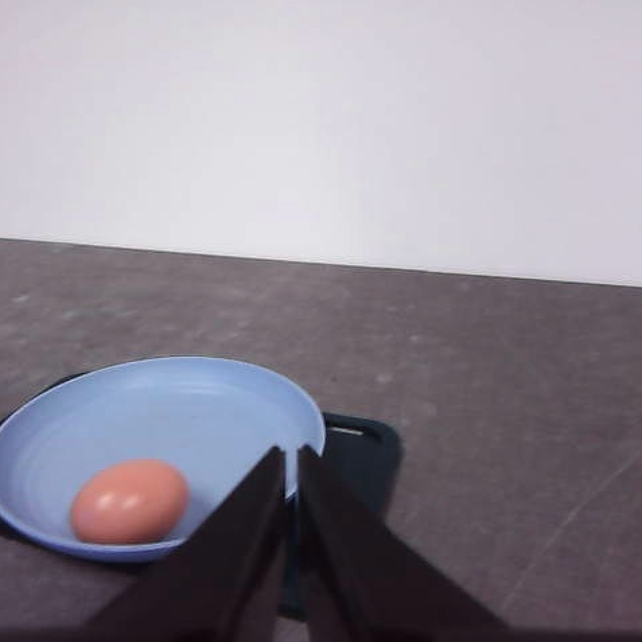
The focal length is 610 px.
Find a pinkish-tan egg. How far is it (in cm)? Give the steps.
Location: (132, 501)
Edges: (73, 501), (187, 501)
Size in pixels = 187 − 73 = 114 px
Actual size ≈ 5.6 cm
Distance = focal length × actual size ÷ size in pixels = 610 × 5.6 ÷ 114 = 30.0 cm
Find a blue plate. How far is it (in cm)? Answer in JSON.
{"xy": [201, 413], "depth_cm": 42.5}
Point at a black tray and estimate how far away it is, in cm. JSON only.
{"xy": [362, 447], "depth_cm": 39.9}
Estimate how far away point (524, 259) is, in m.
0.70
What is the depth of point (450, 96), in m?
0.66
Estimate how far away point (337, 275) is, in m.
0.72
